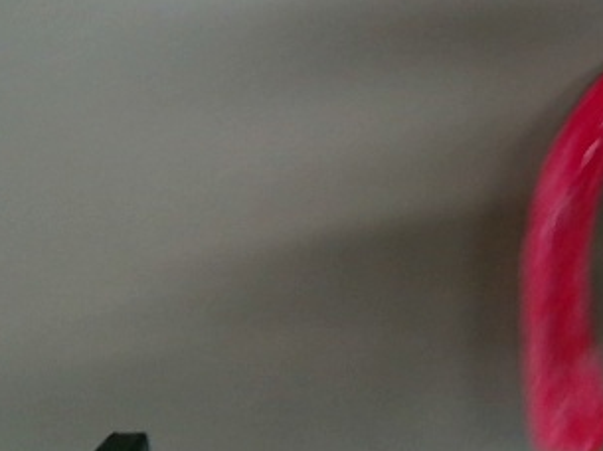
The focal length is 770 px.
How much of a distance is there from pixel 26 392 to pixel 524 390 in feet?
0.606

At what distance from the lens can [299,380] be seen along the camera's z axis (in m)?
0.291

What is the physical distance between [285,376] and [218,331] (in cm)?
3.0

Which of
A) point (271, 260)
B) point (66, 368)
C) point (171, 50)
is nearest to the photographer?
point (171, 50)

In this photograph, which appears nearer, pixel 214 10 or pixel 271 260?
pixel 214 10

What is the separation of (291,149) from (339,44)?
0.126ft

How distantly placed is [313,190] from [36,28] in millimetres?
101

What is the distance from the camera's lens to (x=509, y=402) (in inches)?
11.14

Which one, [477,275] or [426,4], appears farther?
[477,275]

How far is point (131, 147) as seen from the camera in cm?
26.4

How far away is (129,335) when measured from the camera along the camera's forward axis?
0.961 ft

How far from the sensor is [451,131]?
245 millimetres

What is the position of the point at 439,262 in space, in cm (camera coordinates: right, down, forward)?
(4.8, 1.3, 26.4)

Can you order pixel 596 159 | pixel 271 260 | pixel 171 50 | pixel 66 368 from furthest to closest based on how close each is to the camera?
pixel 66 368 → pixel 271 260 → pixel 171 50 → pixel 596 159

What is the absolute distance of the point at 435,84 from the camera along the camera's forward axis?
0.240 meters

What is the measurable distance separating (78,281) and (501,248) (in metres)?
0.149

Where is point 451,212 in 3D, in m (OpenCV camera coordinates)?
(0.051, -0.004, 0.256)

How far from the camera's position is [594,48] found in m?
0.227

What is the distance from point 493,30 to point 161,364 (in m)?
0.169

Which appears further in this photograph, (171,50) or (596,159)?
(171,50)

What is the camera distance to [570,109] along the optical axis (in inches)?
9.30

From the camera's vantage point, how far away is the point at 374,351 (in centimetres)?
28.2

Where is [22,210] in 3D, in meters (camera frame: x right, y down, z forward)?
(-0.093, -0.006, 0.279)
